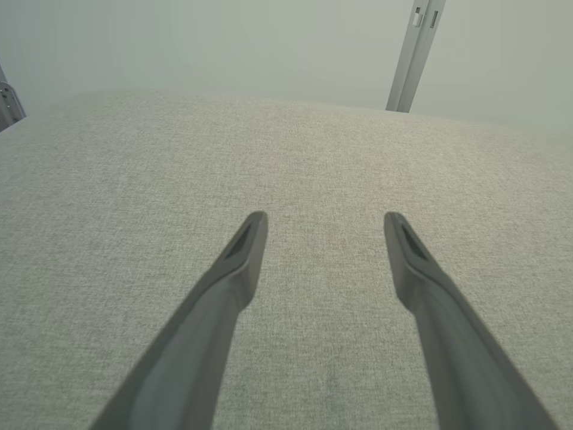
Estimate the camera's range to the spot at (519, 318).
A: 26 cm
B: 40 cm
C: 59 cm
D: 18 cm
D
Checking: how far is the spot at (454, 377) from the spot at (70, 147)?
A: 33 cm
B: 58 cm
A
what is distance of the spot at (82, 116) to the camera
A: 99 cm
B: 56 cm
C: 32 cm
C
What's the range from the camera to the spot at (454, 377)?
A: 10 cm
B: 6 cm
C: 4 cm
D: 16 cm
B
How big is the depth gap between the spot at (275, 277) and the spot at (181, 358)?
A: 12 cm
B: 29 cm
C: 19 cm
D: 8 cm
A
Find the distance between the spot at (70, 147) and the camera.
A: 134 cm
B: 28 cm
C: 61 cm
B
Report the depth value at the spot at (524, 208).
A: 37 cm
B: 25 cm
C: 18 cm
B
